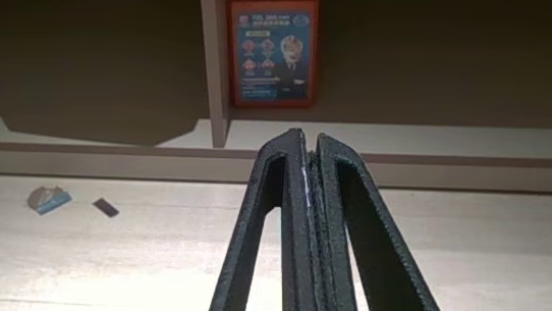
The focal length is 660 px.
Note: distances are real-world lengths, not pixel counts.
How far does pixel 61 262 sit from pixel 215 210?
24.5cm

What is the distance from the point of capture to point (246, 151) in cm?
103.7

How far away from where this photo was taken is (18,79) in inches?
46.24

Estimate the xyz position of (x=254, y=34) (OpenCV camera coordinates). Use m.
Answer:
(-0.035, -0.188, 1.035)

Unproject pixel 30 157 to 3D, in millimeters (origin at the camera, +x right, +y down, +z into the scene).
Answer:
(-401, 2, 1066)

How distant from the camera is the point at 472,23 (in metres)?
1.30

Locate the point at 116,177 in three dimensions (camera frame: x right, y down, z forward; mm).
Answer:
(-264, 36, 1088)

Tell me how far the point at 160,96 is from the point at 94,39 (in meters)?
0.23

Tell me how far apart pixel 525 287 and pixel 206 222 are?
473 millimetres

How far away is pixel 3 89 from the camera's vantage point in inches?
45.29

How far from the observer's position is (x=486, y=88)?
115.8 cm

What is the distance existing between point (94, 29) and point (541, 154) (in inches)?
32.98

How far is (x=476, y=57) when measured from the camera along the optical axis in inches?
48.14

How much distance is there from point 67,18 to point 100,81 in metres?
0.22

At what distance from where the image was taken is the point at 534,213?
1.04 m

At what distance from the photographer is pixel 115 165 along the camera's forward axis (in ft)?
3.51

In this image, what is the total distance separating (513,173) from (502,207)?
0.06 m

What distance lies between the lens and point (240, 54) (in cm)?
105.6
